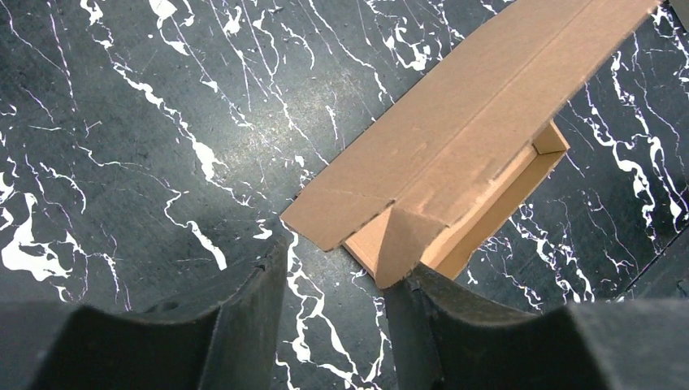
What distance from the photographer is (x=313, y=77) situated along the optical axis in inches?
10.74

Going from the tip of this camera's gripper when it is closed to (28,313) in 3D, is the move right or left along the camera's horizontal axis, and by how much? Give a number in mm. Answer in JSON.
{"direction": "left", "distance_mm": 28}

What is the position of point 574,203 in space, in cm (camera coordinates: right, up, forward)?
(23.4, -0.5, 34.5)

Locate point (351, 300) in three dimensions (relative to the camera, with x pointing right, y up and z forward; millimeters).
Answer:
(11, -82, 284)

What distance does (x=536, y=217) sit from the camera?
1.093 feet

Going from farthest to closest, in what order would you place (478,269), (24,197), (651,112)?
(651,112) > (478,269) > (24,197)

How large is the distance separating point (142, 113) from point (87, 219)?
0.264ft

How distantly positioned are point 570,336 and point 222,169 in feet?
0.818

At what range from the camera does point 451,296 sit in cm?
8.1

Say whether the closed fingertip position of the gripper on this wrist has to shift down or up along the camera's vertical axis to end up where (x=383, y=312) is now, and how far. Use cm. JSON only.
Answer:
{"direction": "down", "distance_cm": 1.8}

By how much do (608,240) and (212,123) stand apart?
398mm

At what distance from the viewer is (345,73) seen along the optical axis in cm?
28.0

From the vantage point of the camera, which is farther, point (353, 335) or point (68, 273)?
point (353, 335)

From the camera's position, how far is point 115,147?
23.6 centimetres

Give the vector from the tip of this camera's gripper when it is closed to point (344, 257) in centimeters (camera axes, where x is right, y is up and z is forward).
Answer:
(0.7, -3.0, 13.2)

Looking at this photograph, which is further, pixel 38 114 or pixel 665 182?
pixel 665 182

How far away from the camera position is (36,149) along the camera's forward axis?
0.735 ft

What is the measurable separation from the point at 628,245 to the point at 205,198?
1.380ft

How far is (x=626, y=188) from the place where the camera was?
36.5 cm

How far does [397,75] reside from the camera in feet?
0.958

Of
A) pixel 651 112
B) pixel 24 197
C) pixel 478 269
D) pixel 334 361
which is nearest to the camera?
pixel 24 197

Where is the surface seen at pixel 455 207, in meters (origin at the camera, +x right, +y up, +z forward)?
(0.031, -0.002, 0.094)

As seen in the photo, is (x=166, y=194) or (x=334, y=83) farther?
(x=334, y=83)

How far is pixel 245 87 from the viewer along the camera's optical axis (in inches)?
10.20

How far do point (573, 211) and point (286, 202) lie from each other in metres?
0.284

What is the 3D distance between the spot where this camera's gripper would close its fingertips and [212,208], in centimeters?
13.7

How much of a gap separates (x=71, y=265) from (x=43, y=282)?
1.9 cm
